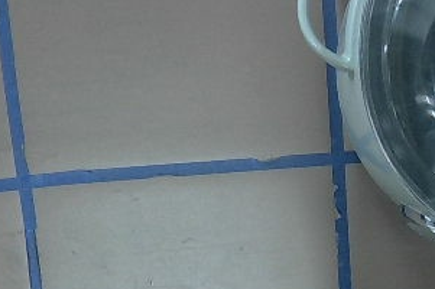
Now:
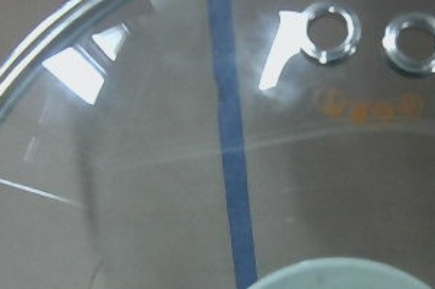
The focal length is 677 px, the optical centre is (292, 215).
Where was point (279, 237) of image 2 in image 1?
[35, 99]
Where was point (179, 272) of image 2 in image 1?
out of view
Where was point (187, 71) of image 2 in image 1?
out of view
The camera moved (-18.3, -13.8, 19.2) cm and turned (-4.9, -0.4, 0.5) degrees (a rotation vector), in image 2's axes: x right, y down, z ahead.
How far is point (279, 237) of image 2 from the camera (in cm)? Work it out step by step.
Match in image 1: (35, 99)
Lens distortion: small
With the camera's turn undone = (35, 99) rotated by (4.9, 0.4, -0.5) degrees = (34, 41)
Parallax in x = 34 − 279 = -245 px
Pixels from centre = 34 − 292 = -258 px
Depth = (focal length × move right − pixels from centre × move ahead) ÷ parallax = (677 × (-18.3) − (-258) × 19.2) ÷ (-245) = (-12389.1 − (-4953.6)) ÷ (-245) = -7435.5 ÷ (-245) = 30.3 cm
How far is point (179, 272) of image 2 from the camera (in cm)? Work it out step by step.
Match in image 1: out of view, so can't triangulate
Depth by eye ≈ 30.8 cm
